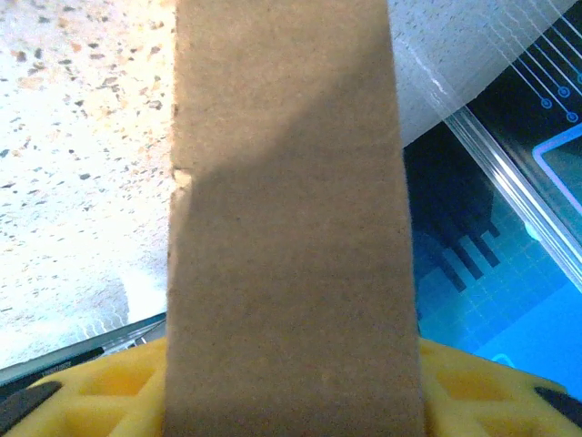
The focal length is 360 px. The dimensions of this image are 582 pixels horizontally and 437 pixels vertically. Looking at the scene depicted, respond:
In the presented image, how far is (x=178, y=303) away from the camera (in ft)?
0.179

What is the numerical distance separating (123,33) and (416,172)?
73.3 centimetres

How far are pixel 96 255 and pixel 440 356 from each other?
0.179 m

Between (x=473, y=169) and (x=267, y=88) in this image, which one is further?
(x=473, y=169)

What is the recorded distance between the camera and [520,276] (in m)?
0.709

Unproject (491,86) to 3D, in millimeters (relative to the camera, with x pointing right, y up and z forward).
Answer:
(365, 239, 639)

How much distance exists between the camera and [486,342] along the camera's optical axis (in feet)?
2.286

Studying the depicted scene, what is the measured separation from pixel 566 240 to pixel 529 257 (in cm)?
6.8

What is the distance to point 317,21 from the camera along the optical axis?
0.061m

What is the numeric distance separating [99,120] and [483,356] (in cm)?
79.4

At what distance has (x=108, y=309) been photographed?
319 millimetres

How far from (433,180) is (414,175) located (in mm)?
41

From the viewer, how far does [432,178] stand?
2.435 feet

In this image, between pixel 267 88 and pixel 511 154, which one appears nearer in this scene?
pixel 267 88

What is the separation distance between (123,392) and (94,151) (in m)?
0.077

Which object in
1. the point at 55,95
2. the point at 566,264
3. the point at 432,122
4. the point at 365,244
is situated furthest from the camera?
the point at 566,264

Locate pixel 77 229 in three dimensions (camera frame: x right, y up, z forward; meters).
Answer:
(-0.092, -0.005, 0.151)

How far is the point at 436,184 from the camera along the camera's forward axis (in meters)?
0.740

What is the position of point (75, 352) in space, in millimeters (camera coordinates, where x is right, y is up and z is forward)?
(-248, -155, 404)

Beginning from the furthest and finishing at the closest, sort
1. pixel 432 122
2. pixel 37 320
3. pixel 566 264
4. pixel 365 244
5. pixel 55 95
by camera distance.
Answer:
pixel 566 264
pixel 432 122
pixel 37 320
pixel 55 95
pixel 365 244

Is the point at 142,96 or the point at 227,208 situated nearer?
the point at 227,208

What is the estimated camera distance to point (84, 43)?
77 millimetres

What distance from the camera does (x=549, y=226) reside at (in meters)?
0.689
